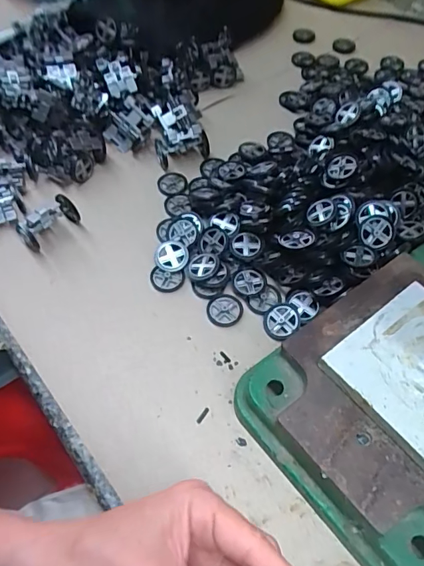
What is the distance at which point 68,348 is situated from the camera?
1.134ft

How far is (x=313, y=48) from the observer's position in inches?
23.40

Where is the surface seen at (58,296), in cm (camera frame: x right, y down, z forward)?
(-12.3, 1.2, 37.3)

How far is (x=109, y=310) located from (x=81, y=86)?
23.2 cm

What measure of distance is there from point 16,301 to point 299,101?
35.1cm

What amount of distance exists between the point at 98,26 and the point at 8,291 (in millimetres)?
288

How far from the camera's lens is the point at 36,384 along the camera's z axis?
0.33 metres

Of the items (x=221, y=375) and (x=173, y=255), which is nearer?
(x=221, y=375)

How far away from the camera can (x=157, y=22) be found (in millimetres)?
517

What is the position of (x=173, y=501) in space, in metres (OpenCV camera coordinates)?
(-0.019, 0.107, 0.222)

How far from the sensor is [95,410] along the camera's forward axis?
12.53 inches

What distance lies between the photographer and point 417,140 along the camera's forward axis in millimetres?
445

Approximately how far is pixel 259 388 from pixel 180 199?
0.664ft

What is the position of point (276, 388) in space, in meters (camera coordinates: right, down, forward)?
(0.042, 0.069, 0.298)

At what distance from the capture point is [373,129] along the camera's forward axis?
437mm

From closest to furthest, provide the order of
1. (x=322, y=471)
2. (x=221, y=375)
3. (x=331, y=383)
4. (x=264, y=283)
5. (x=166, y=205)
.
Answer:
(x=322, y=471), (x=331, y=383), (x=221, y=375), (x=264, y=283), (x=166, y=205)

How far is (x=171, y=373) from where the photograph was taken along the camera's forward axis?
0.33 m

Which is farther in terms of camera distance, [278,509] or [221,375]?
[221,375]

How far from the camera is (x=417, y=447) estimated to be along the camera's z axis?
24.9 centimetres

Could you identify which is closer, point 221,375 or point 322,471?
point 322,471

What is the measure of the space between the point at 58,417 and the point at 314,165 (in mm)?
285

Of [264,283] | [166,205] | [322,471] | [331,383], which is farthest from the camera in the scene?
[166,205]

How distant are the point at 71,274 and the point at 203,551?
0.24 m
